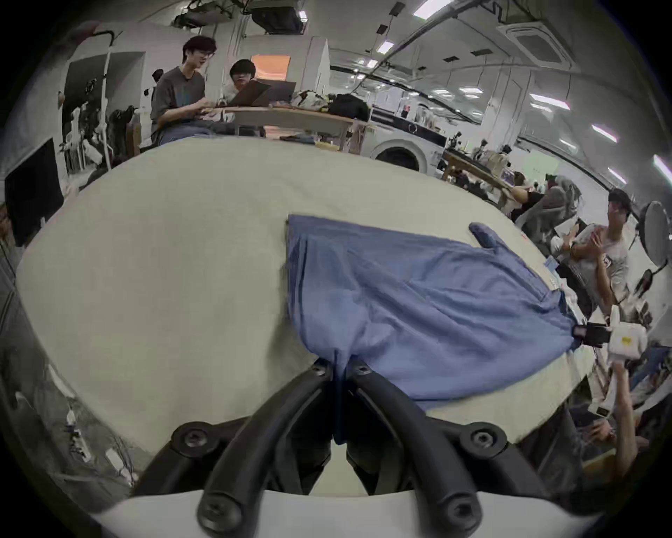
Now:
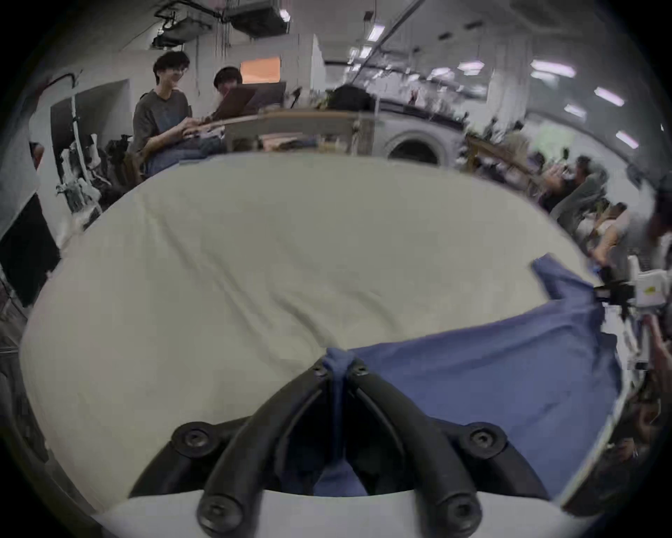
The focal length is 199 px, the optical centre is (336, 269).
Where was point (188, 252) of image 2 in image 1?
[217, 187]
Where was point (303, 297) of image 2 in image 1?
[307, 214]
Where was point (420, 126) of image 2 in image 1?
[406, 136]
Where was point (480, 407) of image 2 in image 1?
[429, 281]
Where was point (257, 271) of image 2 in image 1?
[274, 200]
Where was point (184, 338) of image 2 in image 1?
[219, 225]
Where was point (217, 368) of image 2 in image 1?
[245, 239]
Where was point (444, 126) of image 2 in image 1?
[428, 139]
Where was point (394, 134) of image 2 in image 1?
[382, 141]
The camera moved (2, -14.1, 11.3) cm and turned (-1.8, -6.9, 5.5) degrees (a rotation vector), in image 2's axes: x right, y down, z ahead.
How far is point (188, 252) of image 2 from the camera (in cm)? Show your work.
In image 1: (217, 187)
Lens distortion: too large to triangulate
Depth by eye ≈ 28.2 cm
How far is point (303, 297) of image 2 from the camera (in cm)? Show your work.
In image 1: (307, 214)
Lens distortion: small
With the camera's turn undone = (307, 214) rotated by (1.8, 6.9, -5.5) degrees = (326, 210)
Shift in y = 210 − 297 = -87 px
Pixels from centre = 210 − 269 = -59 px
Depth = (focal length × move down − pixels from centre × move ahead) / shift = (199 × (-14.1) − (-59) × 11.3) / (-87) = (-2805.9 − (-666.7)) / (-87) = -2139.2 / (-87) = 24.6 cm
